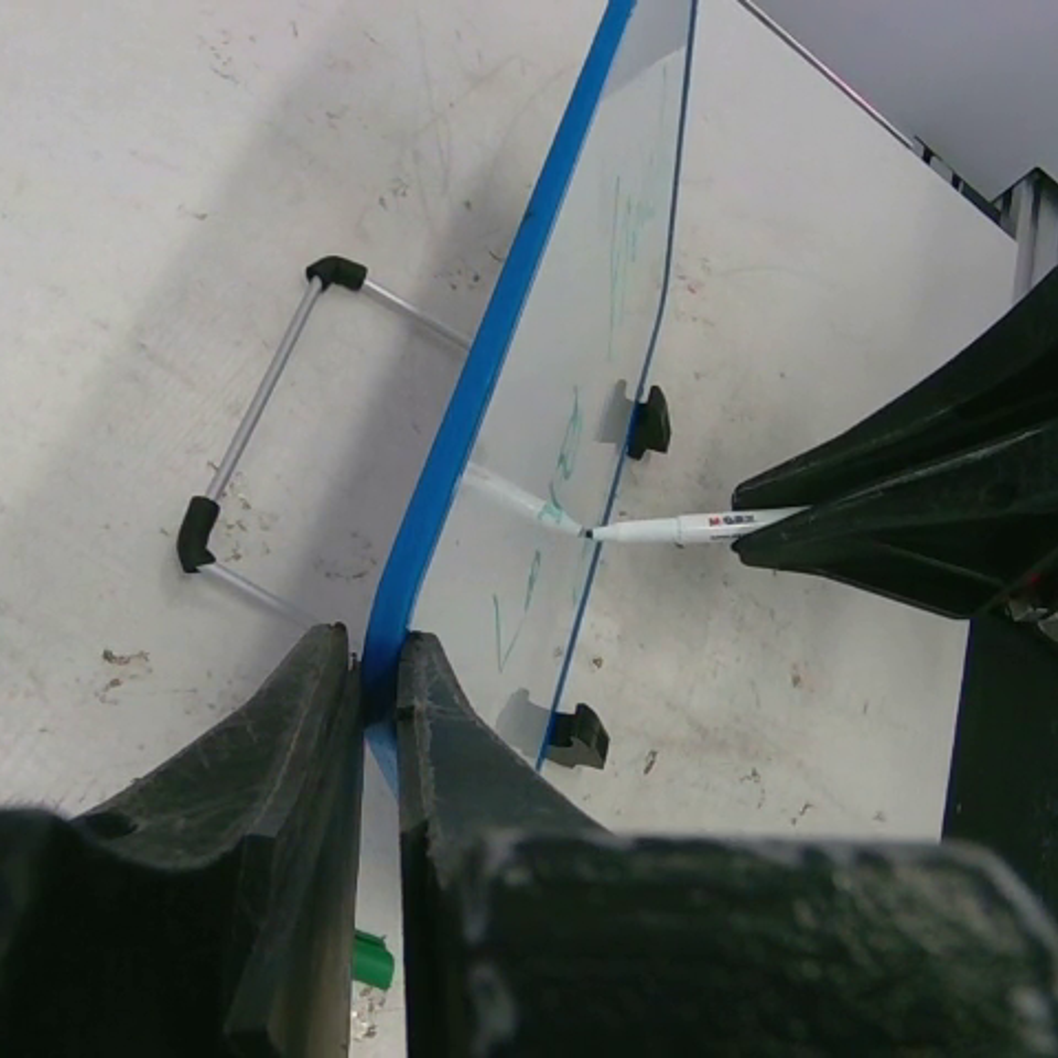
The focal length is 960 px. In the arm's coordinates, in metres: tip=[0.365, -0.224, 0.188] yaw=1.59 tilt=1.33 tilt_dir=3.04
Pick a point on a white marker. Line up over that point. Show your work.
White marker: at (684, 530)
Spot straight below the gripper: (157, 803)
Gap right in the image ~ 0.152 m
Gap up in the image ~ 0.091 m
Image right, in the arm's axes = (cos(yaw), sin(yaw)) = (cos(1.59), sin(1.59)) = (-0.019, 1.000)
Image up, in the arm's axes = (-sin(yaw), cos(yaw)) = (-1.000, -0.019)
Move = gap right * image right + gap up * image up = 0.152 * (-0.019, 1.000) + 0.091 * (-1.000, -0.019) = (-0.094, 0.150) m
New position = tip + move = (0.365, -0.224) + (-0.094, 0.150) = (0.271, -0.074) m
Distance to move = sqrt((-0.094)**2 + 0.150**2) = 0.177 m
Lined up before the move (within 0.02 m)? 0.177 >= 0.02, so no
